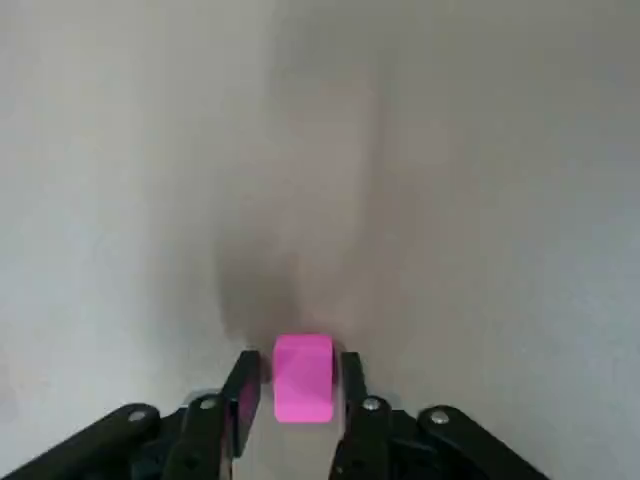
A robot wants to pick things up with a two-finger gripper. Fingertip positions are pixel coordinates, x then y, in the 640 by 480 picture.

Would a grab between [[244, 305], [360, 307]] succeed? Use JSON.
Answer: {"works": false, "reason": "misses"}

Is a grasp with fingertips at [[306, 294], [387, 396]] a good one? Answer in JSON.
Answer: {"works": false, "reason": "slips"}

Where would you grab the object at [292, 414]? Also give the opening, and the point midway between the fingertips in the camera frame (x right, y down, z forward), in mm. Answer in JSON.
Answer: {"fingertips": [[248, 372], [360, 372]], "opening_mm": 46, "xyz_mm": [-7, 52, 159]}

